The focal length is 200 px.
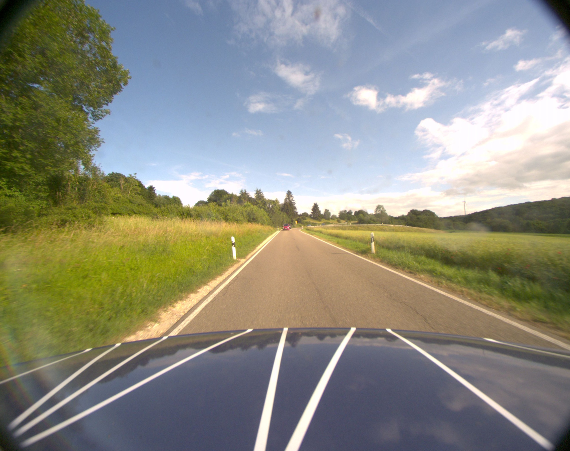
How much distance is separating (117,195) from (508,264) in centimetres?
5618

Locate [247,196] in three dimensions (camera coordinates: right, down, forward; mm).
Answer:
(-12036, -9518, 62193)

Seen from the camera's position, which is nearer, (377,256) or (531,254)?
(531,254)

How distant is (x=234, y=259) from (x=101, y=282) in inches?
201

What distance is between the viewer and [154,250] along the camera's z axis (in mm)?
6513

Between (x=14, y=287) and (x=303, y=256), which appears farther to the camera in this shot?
(x=303, y=256)

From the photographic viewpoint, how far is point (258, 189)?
62.1 m

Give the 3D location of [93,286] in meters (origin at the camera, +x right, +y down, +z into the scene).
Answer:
(-4.01, 1.22, 4.17)

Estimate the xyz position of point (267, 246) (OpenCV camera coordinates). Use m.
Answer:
(-1.43, 1.46, 15.60)

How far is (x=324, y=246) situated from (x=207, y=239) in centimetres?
798

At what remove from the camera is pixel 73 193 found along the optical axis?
12292 mm

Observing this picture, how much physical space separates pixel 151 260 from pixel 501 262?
1008 cm

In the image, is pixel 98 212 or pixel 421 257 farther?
pixel 98 212

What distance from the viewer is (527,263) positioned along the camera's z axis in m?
5.00

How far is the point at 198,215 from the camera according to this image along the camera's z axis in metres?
21.6

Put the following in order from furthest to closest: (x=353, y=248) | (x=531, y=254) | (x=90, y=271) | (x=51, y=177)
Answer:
(x=353, y=248), (x=51, y=177), (x=531, y=254), (x=90, y=271)

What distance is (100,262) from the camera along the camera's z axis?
5.35 meters

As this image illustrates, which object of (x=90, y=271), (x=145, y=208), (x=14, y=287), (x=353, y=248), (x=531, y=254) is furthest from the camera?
(x=145, y=208)

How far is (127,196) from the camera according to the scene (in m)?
42.5

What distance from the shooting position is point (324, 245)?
49.9ft

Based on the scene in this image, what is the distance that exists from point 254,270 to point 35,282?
5197 mm

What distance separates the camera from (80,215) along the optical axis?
36.9 feet

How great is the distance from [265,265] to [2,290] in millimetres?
6429
